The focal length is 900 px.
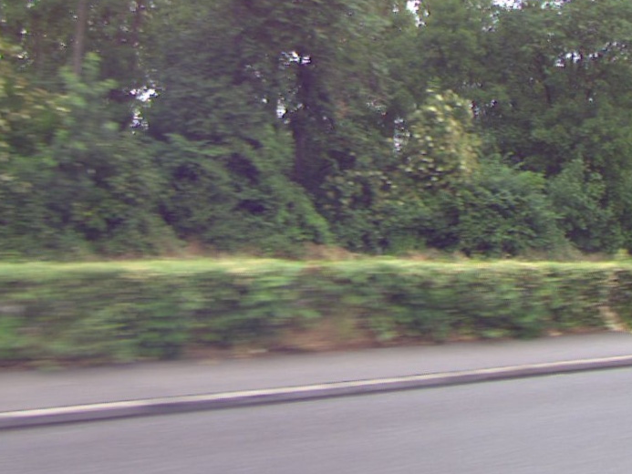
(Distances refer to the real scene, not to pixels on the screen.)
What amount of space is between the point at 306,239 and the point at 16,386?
19.7m

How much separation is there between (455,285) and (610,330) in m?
2.50

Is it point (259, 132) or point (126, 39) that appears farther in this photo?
point (126, 39)

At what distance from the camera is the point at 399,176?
104 ft

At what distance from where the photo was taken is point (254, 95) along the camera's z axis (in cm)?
2755

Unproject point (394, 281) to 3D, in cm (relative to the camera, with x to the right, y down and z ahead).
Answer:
(94, 53, 1134)

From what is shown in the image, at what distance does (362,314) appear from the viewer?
1089cm

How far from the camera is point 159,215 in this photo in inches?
941

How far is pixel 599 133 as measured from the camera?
36.1m

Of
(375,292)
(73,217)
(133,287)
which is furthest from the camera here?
(73,217)

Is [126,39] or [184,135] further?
[126,39]

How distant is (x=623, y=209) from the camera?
36523 mm

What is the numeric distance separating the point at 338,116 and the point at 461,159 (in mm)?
4953

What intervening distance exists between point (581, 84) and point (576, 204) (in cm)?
584

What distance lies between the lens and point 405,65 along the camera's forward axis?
36246mm

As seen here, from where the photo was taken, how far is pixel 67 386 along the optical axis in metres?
8.31

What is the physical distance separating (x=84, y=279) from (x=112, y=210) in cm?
1420

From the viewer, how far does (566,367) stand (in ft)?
34.2

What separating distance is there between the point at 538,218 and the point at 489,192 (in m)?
3.28

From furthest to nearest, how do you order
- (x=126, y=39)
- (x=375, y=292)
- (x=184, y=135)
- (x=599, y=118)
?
(x=599, y=118) → (x=126, y=39) → (x=184, y=135) → (x=375, y=292)

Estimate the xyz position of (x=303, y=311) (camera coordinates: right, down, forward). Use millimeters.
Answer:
(-169, 821, 10380)

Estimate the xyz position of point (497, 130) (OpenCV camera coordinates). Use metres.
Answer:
(7.10, -4.05, 36.67)

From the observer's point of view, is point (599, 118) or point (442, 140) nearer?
point (442, 140)
